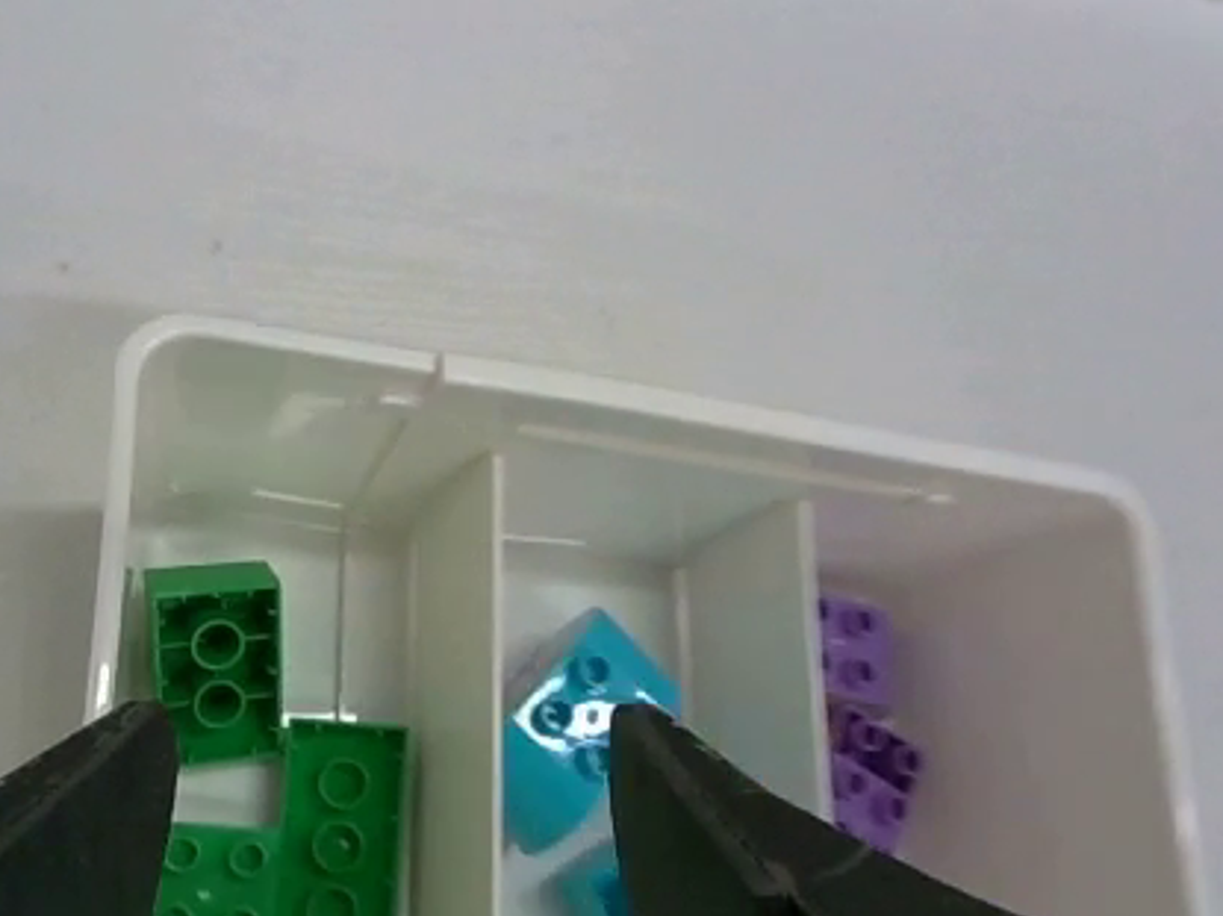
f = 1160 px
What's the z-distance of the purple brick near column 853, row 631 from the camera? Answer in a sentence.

From the lens, the purple brick near column 853, row 631 is about 0.346 meters away.

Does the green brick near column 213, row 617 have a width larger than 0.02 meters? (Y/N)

Y

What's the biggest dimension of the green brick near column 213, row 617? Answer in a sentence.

The maximum extent of the green brick near column 213, row 617 is roughly 0.049 meters.

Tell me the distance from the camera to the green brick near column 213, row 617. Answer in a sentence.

The z-distance from the camera to the green brick near column 213, row 617 is 0.281 meters.

